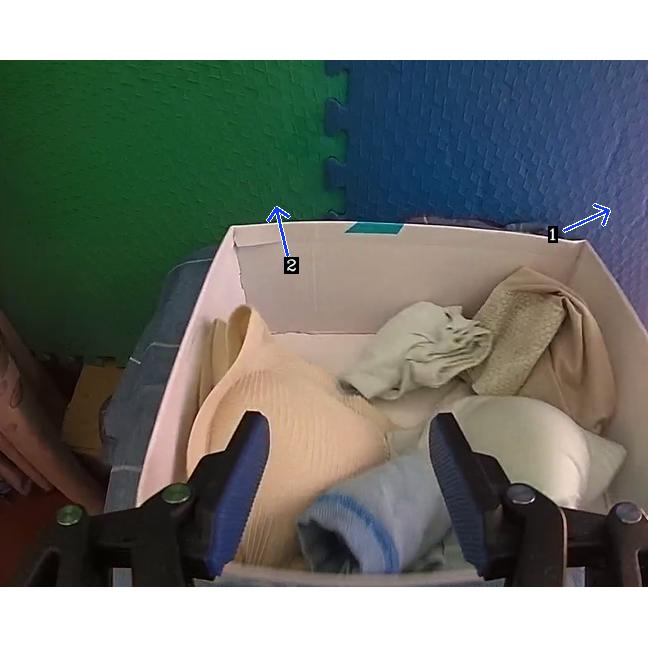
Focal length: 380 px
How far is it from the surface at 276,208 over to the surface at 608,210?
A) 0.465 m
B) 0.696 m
A
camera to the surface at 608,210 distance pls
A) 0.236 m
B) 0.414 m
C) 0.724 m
B
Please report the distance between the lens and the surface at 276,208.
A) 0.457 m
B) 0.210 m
A
